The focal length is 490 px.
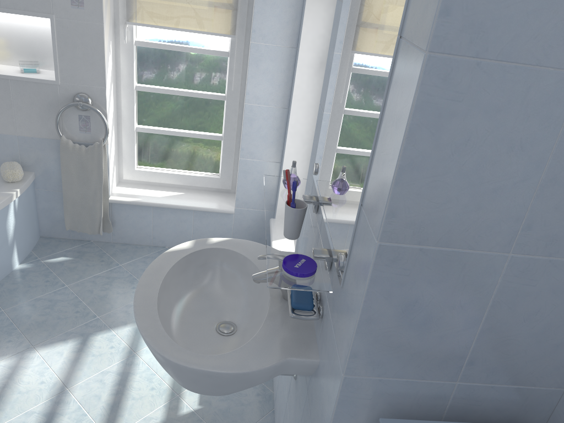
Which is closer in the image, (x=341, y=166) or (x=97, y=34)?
(x=341, y=166)

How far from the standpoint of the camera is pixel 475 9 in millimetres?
700

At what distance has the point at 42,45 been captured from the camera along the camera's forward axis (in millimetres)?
2738

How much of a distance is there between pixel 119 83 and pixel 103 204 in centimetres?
72

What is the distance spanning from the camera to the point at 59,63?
2602mm

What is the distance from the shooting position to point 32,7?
247 centimetres

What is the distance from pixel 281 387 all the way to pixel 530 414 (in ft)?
3.53

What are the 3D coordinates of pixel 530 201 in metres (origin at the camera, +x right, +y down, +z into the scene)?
(0.43, -0.02, 0.85)

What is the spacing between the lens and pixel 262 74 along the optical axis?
2678mm

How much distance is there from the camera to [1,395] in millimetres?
2037

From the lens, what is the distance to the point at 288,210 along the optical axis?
1243mm

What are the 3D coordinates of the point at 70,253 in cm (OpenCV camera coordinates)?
(-129, 26, 297)

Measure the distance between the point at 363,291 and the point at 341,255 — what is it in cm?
18

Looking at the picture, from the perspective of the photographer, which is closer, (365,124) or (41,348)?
(365,124)

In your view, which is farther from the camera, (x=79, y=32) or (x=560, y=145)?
(x=79, y=32)

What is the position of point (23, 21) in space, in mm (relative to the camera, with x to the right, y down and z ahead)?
(-1416, -1039, 2674)

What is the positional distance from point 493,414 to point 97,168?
2403mm

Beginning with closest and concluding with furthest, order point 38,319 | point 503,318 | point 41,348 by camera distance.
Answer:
point 503,318 < point 41,348 < point 38,319

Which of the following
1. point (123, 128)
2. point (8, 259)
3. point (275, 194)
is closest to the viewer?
point (275, 194)

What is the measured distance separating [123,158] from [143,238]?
0.52 metres

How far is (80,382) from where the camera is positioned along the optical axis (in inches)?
84.6

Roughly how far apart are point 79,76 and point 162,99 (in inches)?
18.8

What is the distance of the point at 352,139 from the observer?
3.68ft
